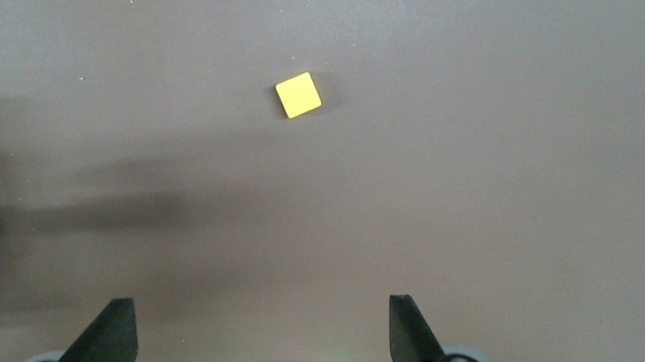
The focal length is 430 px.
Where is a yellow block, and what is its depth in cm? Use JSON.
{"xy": [300, 97], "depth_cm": 60.8}
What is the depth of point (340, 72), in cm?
63.3
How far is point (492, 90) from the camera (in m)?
0.636
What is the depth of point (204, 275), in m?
0.701
